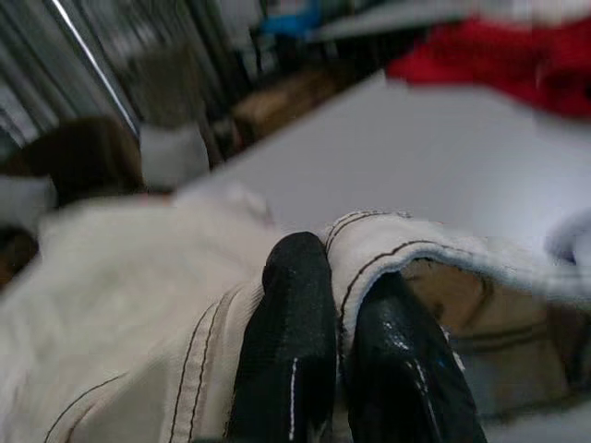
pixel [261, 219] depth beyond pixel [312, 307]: 37 cm
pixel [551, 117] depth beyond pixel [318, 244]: 34 cm
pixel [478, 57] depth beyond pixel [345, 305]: 48 cm
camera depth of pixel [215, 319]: 10 cm
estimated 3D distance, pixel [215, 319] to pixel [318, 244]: 3 cm
